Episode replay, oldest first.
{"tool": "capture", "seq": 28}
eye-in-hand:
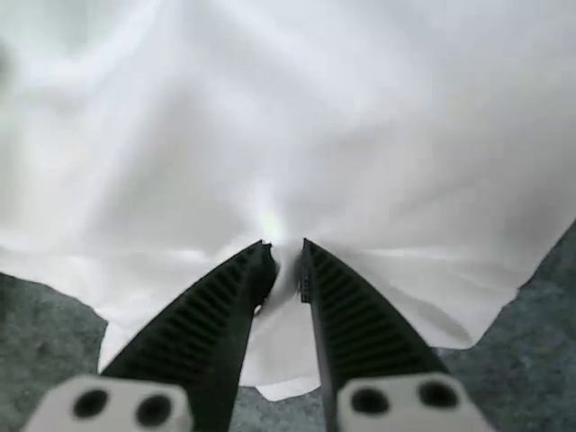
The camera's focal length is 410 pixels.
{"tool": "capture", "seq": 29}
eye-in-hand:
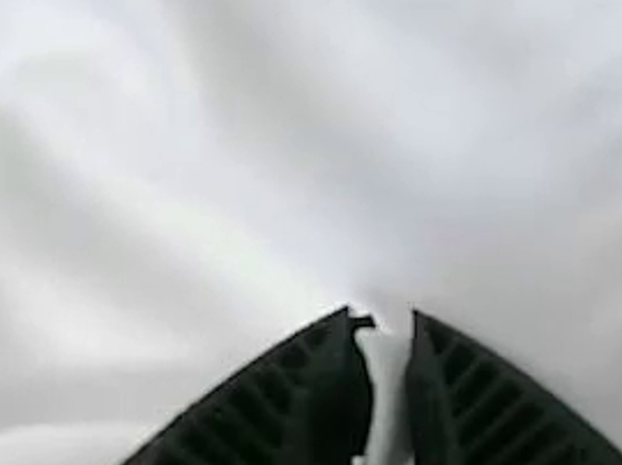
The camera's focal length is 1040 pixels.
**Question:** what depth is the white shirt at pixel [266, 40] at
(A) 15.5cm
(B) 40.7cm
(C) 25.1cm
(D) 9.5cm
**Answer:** A

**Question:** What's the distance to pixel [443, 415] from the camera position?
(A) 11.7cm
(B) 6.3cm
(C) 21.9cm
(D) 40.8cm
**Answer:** A

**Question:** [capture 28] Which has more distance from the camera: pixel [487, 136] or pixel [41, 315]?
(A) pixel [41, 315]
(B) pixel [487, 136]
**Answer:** A

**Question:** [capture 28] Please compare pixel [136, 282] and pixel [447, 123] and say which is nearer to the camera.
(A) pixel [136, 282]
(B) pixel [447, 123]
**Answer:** B

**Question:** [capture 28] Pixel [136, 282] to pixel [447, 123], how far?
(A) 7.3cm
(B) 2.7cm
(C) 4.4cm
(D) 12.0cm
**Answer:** D

